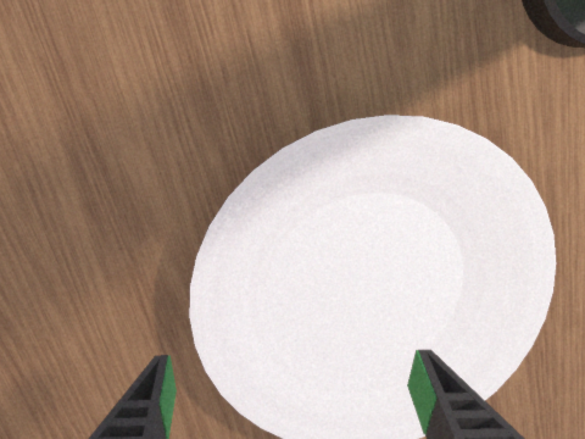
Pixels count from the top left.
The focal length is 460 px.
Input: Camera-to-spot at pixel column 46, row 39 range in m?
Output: 0.224 m
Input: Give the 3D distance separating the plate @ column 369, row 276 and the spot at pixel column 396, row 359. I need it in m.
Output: 0.066 m
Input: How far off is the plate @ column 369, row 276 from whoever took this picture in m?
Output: 0.292 m
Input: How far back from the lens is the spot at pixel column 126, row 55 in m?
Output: 0.233 m
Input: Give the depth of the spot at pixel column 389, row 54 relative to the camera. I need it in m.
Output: 0.254 m
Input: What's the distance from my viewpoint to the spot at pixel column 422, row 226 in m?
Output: 0.286 m
